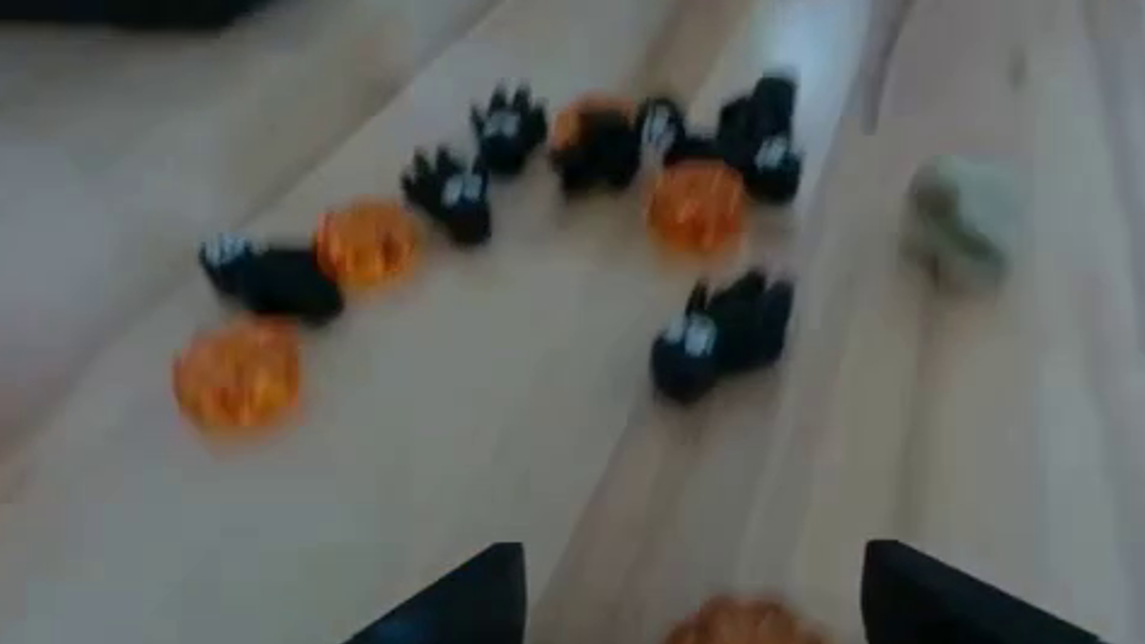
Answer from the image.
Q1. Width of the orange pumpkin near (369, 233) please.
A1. Around 0.023 meters across.

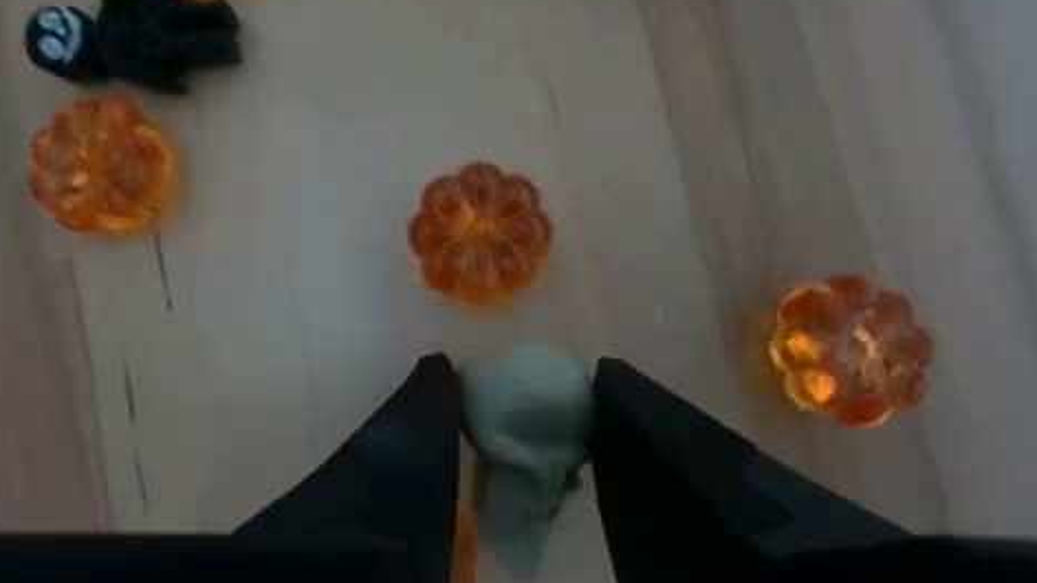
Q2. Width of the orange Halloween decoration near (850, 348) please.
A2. Around 0.023 meters across.

